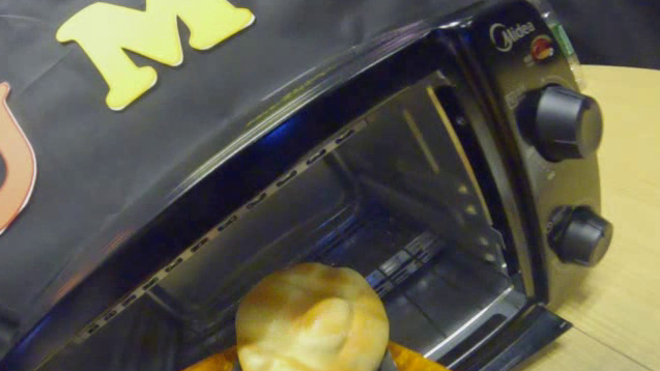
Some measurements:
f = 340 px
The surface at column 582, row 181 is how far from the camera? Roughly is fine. The camera sees the surface at column 582, row 181 at a depth of 144 mm.
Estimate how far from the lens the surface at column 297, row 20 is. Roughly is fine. The camera sees the surface at column 297, row 20 at a depth of 605 mm.
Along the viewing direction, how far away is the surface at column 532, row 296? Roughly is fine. The photo places the surface at column 532, row 296 at a depth of 170 mm.
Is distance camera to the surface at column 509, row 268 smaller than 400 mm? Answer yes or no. Yes
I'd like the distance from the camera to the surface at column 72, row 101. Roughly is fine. The camera sees the surface at column 72, row 101 at a depth of 486 mm.
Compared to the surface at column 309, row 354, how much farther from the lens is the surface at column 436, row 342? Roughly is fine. From the viewpoint, the surface at column 436, row 342 is farther than the surface at column 309, row 354 by approximately 75 mm.
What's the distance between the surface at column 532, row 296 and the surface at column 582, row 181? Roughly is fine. The direct distance between the surface at column 532, row 296 and the surface at column 582, row 181 works out to 87 mm.
